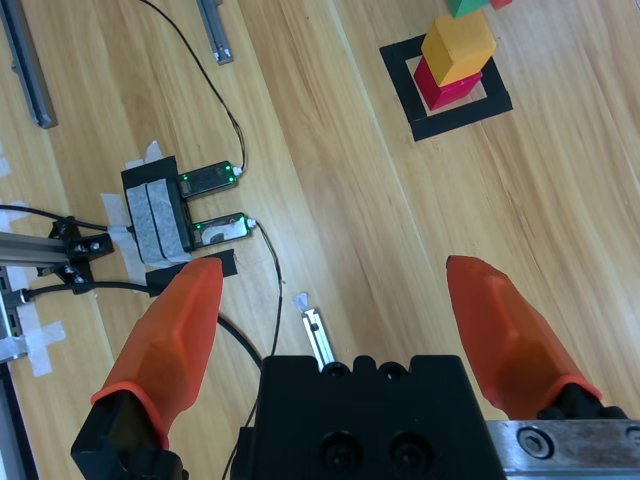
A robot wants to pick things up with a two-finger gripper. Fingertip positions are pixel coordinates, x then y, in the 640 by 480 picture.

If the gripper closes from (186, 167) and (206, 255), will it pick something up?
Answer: Yes

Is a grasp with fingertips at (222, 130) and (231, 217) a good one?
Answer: No

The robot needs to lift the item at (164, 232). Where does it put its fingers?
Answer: [[182, 168], [207, 256]]

